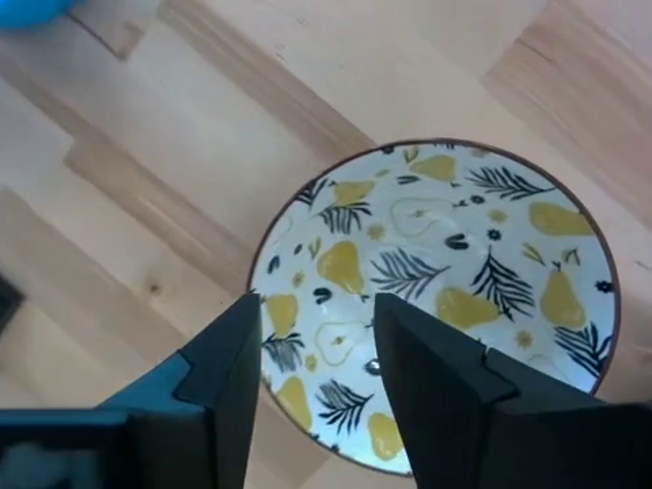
<question>Where in the image do you see a patterned bowl, and how far from the camera (in inches)?</question>
<answer>column 439, row 294, 7 in</answer>
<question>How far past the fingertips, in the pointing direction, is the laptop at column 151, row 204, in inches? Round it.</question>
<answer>Laptop not visible</answer>
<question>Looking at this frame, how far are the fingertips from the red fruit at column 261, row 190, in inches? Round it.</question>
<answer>Not in this picture</answer>
